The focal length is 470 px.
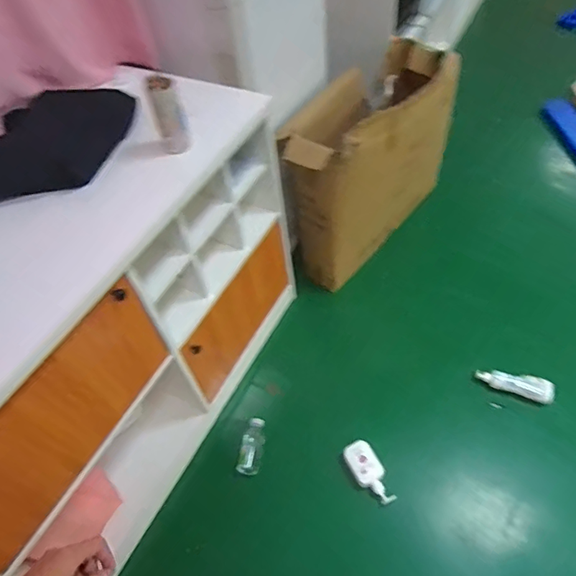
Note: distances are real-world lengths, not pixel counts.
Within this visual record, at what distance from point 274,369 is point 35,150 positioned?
3.756ft

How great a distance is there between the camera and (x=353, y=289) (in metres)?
2.10

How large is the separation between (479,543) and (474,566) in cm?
6.7

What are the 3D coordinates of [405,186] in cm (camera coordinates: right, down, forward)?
(46.6, -40.4, 185.2)

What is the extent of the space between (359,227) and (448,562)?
118.6 cm

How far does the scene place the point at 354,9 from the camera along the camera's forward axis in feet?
5.98

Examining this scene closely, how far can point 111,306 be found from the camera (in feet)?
3.23

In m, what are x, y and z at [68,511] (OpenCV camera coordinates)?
(-0.660, 0.674, 1.404)

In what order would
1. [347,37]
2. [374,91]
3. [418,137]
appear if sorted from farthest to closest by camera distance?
[374,91], [347,37], [418,137]

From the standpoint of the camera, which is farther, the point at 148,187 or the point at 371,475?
the point at 371,475

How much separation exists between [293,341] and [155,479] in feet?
2.41

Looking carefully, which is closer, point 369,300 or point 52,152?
point 52,152

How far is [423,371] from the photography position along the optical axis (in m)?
1.86

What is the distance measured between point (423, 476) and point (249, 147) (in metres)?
1.26

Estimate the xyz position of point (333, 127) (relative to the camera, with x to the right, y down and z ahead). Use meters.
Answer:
(0.173, -0.615, 1.783)

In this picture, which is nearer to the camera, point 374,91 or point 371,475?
point 371,475

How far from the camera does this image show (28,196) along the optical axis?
110.6 centimetres

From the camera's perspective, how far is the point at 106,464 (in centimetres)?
147.3

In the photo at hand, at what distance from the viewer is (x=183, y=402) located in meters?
1.55

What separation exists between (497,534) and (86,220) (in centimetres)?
147.4

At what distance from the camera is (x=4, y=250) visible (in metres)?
1.00

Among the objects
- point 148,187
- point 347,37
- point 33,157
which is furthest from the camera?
point 347,37

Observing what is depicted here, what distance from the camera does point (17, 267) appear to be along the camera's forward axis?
0.97 m
